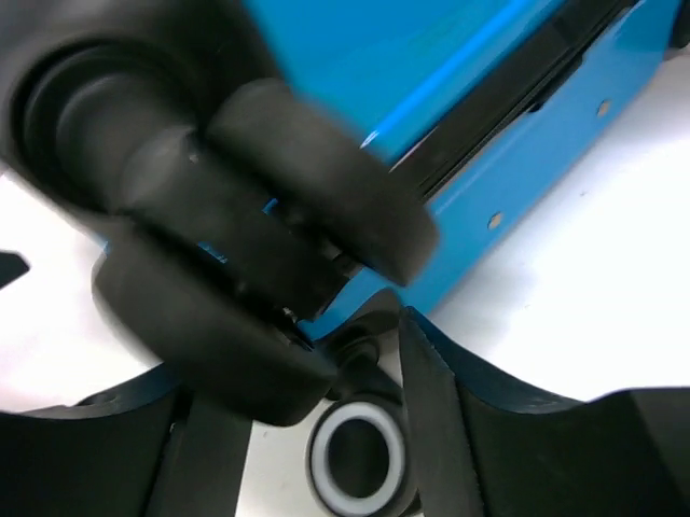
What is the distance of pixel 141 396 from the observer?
75mm

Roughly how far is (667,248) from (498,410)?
0.759ft

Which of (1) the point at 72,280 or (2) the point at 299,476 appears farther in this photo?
(1) the point at 72,280

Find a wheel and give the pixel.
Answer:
(352, 458)

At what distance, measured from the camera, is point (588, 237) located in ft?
0.827

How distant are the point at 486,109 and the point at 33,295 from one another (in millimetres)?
489

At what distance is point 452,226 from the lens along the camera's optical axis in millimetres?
205

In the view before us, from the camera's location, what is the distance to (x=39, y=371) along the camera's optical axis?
0.379 metres

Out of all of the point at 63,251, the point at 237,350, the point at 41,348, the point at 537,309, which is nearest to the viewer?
the point at 237,350

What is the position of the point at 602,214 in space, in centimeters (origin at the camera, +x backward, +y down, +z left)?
(-25.6, -2.8, -15.5)

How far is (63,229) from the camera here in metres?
0.503

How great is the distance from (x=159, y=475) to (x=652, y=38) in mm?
317

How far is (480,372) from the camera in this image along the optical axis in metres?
0.088

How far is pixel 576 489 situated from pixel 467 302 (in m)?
0.225

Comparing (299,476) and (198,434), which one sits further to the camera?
(299,476)

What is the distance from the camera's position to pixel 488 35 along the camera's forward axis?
0.517ft

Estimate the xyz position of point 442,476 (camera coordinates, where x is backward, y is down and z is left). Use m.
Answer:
(-0.082, 0.042, -0.019)

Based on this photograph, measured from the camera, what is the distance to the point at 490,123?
6.64 inches
